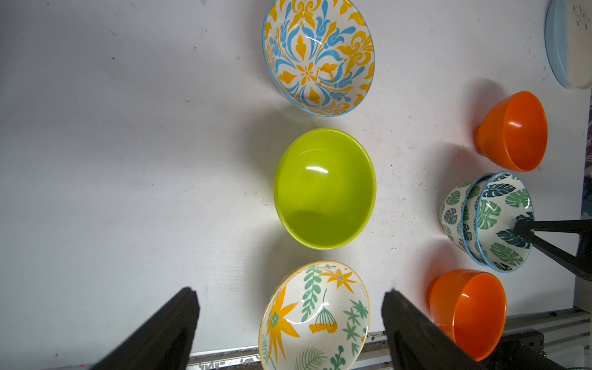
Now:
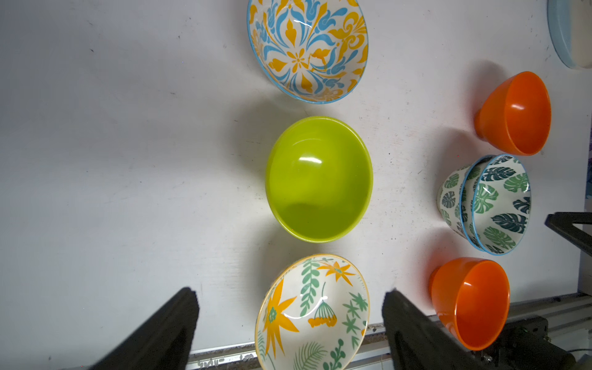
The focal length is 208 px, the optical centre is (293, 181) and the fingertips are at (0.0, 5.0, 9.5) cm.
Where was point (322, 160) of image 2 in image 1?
[327, 169]
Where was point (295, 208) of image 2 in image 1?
[301, 215]
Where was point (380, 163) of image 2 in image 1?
[383, 174]
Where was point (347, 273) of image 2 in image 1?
[348, 280]
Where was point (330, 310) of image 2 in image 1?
[330, 317]
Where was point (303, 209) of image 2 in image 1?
[308, 216]
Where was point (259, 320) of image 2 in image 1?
[263, 324]
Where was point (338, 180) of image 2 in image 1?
[343, 189]
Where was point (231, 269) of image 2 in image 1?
[235, 273]
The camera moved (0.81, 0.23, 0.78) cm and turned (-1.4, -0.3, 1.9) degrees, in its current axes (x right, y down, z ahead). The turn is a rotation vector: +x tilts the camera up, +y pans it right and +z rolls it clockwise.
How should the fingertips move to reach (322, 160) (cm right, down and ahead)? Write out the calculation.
Match in image 1: (327, 169)
Lens distortion: small
Corrected for the turn = (327, 169) rotated by (1.4, 0.3, -1.9) degrees = (328, 163)
Parallax in x = 328 - 322 = 6 px, too small to triangulate
Depth by eye: about 23.7 cm
Right of the camera = (x - centre x) * depth / focal length = (322 - 293) * 23.7 / 208 = 3.3 cm
Down from the camera = (y - centre y) * depth / focal length = (160 - 181) * 23.7 / 208 = -2.4 cm
From the fingertips = (right, down, depth) - fingertips = (3.3, -2.4, 23.7) - (0.0, 5.0, 9.5) = (3.3, -7.4, 14.2) cm
Between the fingers? no
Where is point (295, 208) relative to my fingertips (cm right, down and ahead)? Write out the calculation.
Match in image 1: (301, 215)
Lens distortion: small
Corrected for the turn = (301, 215) rotated by (1.4, 0.3, -1.9) degrees = (303, 210)
Parallax in x = 303 - 295 = 8 px, too small to triangulate
Depth by eye: about 23.3 cm
Right of the camera: about 0.3 cm
Down from the camera: about 2.8 cm
From the fingertips = (right, down, depth) - fingertips = (0.3, 2.8, 23.3) - (0.0, 5.0, 9.5) = (0.3, -2.2, 13.8) cm
Between the fingers? no
